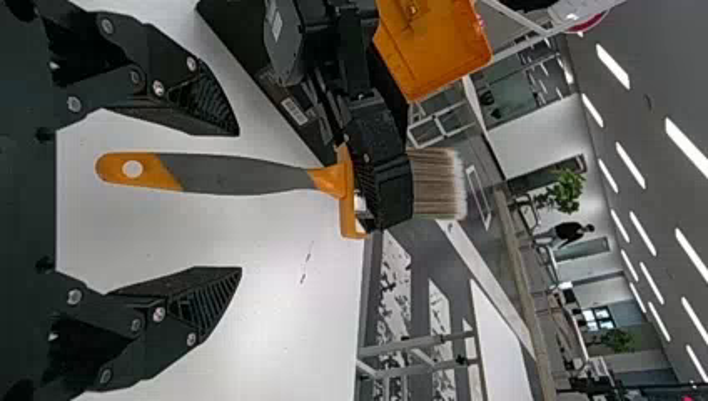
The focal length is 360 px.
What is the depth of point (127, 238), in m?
0.319
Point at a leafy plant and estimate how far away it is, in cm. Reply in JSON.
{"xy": [558, 197], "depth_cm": 712.8}
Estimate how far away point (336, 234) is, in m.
0.615
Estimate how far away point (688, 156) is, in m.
4.605
